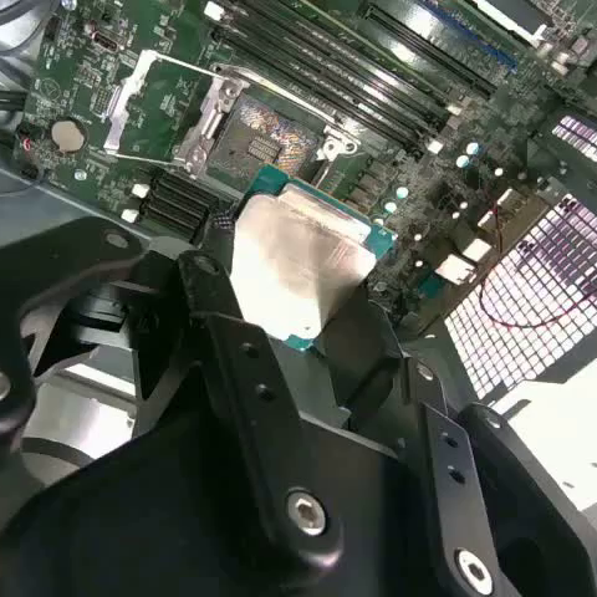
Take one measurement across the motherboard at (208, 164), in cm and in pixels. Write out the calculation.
Real span ≈ 33.3 cm
Edge pixels: (23, 164), (539, 164)
Apparent span = 539 − 23 = 516 px
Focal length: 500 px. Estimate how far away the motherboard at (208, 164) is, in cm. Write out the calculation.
Distance = focal length × real span / apparent span = 500 × 33.3 / 516 = 32.3 cm
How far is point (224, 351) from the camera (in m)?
0.083
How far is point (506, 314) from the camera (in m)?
0.293
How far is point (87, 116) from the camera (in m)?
0.306
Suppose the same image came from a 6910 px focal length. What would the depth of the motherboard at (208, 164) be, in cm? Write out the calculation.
Distance = focal length × real span / apparent span = 6910 × 33.3 / 516 = 445.9 cm
